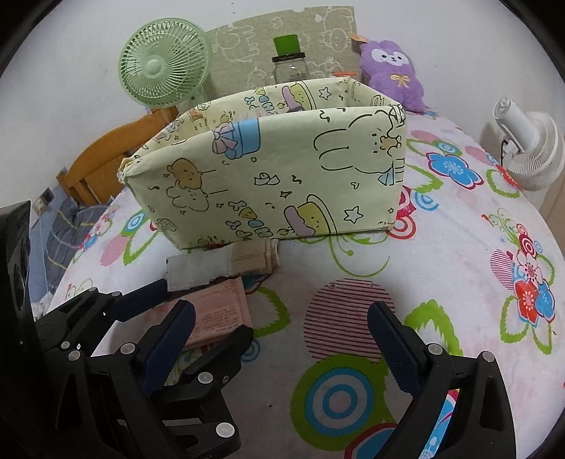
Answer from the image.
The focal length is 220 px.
Operator: What depth does the camera see the spot at (170, 299) at?
1) 0.046 meters 2) 0.069 meters 3) 0.104 meters 4) 0.156 meters
Robot: 4) 0.156 meters
Operator: I'd like to know which is nearer the camera: the spot at (261, 199) or the spot at (363, 236).
1) the spot at (261, 199) 2) the spot at (363, 236)
Robot: 1) the spot at (261, 199)
Operator: What depth does the camera see the spot at (177, 392) at?
1) 0.067 meters 2) 0.036 meters
Robot: 1) 0.067 meters
Operator: I want to know how far the spot at (184, 392) is from the camera.
1) 0.180 meters 2) 0.068 meters 3) 0.111 meters 4) 0.294 meters
Robot: 2) 0.068 meters
